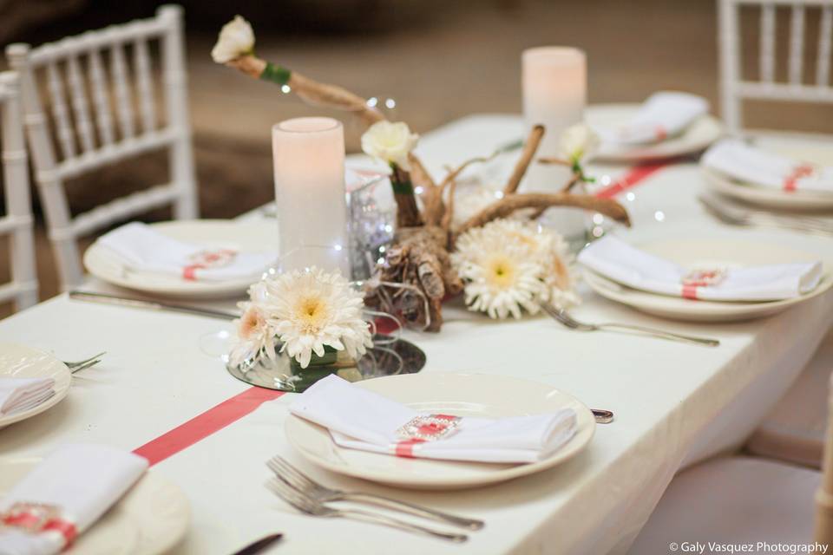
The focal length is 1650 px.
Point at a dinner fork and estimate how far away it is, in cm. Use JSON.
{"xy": [358, 496], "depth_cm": 132.3}
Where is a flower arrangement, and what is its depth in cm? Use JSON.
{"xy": [435, 204], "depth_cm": 180.3}
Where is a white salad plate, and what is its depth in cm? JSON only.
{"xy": [457, 404], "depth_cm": 147.2}
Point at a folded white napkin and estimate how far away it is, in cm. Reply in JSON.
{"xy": [463, 443], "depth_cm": 135.2}
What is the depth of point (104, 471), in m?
1.30
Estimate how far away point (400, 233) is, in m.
1.76
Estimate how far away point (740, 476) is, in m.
1.84
